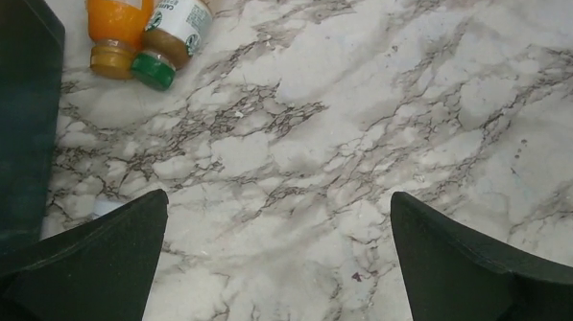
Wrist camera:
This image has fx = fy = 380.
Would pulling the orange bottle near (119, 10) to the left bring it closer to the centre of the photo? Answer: no
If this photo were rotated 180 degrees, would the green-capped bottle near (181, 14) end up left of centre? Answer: no
